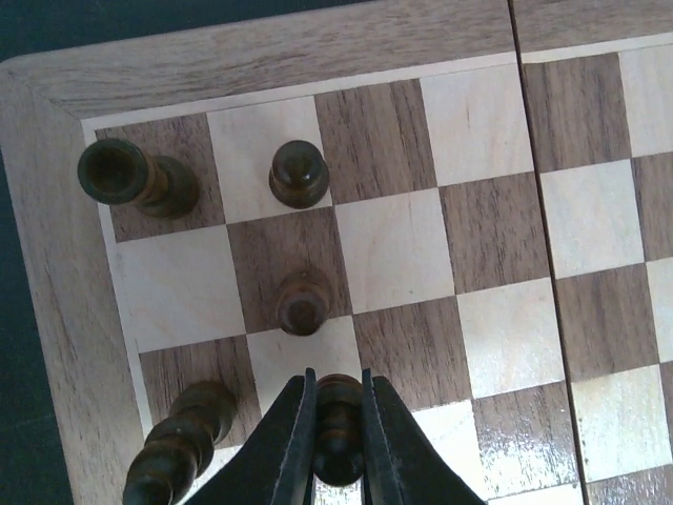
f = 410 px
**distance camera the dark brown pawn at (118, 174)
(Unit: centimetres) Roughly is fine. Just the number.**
8

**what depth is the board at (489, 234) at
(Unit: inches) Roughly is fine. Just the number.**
5

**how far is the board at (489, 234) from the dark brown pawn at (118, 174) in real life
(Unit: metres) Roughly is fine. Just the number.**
0.09

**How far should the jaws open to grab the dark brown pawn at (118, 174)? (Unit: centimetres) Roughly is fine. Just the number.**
1

